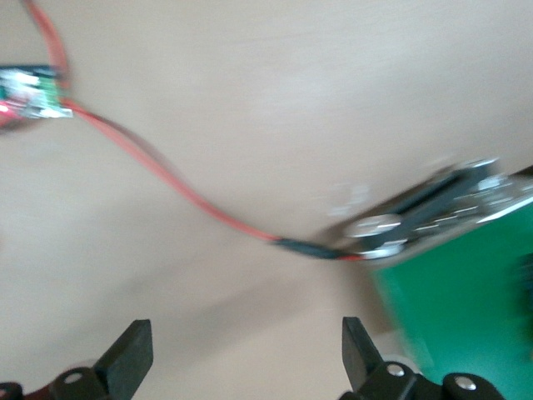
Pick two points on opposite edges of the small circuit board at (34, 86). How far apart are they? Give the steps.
Actual span ~ 3.6 cm
Edge pixels: (34, 65), (36, 117)
Span in pixels = sqrt((36 - 34)**2 + (117 - 65)**2) = 52 px
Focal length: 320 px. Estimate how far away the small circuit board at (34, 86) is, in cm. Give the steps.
Distance = focal length * actual span / span in pixels = 320 * 3.6 / 52 = 22.2 cm
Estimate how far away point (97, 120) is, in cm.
24.3
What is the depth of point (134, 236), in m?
0.26
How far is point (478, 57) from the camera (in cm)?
26.0
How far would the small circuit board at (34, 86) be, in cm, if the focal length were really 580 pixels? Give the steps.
Distance = focal length * actual span / span in pixels = 580 * 3.6 / 52 = 40.2 cm
